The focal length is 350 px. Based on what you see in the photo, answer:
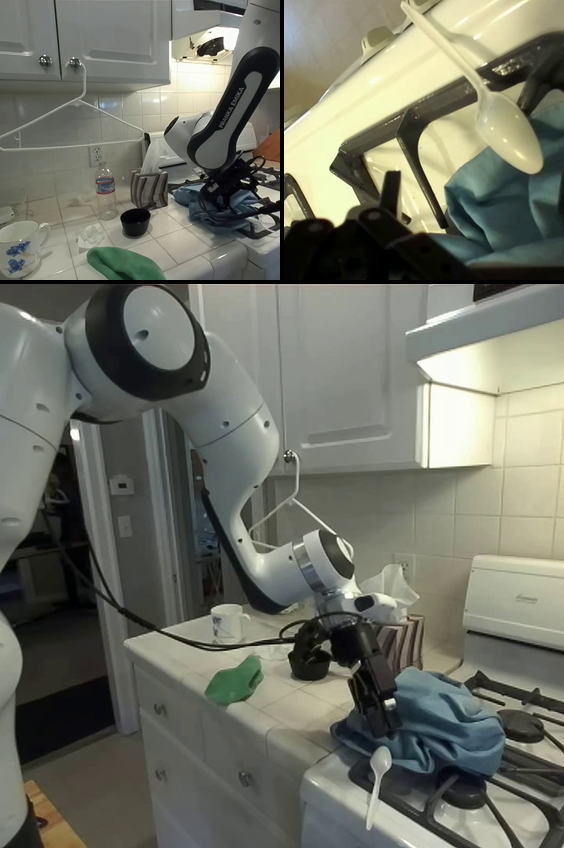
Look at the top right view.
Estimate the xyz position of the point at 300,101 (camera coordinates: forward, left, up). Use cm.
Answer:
(248.2, 88.6, 27.7)

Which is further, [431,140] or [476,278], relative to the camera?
[431,140]

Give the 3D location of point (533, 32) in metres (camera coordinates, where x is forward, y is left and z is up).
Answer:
(0.193, -0.060, 0.059)

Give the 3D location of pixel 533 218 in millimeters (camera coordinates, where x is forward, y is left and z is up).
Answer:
(183, -57, -41)

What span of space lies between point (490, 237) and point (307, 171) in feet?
1.041

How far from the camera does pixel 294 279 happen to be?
0.286ft

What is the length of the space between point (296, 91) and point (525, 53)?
2.491 metres

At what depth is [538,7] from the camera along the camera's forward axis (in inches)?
7.31

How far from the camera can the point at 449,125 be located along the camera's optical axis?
0.290 metres

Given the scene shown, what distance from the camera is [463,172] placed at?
0.221 meters

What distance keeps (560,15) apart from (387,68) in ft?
0.453

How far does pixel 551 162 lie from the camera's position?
0.619 feet

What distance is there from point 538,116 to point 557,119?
1.0 cm

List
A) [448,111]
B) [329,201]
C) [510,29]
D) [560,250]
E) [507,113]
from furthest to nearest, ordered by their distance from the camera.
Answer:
[329,201]
[448,111]
[510,29]
[507,113]
[560,250]

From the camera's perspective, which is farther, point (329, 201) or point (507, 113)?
point (329, 201)

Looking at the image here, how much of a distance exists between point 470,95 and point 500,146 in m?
0.063

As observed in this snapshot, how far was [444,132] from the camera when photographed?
0.983ft

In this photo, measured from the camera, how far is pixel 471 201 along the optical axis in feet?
0.731

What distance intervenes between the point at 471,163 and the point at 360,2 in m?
1.713

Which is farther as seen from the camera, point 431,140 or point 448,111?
point 431,140

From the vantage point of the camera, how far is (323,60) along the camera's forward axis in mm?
2118

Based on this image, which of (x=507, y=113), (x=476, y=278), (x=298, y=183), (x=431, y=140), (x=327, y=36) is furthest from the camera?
(x=327, y=36)

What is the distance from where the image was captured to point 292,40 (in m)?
2.286
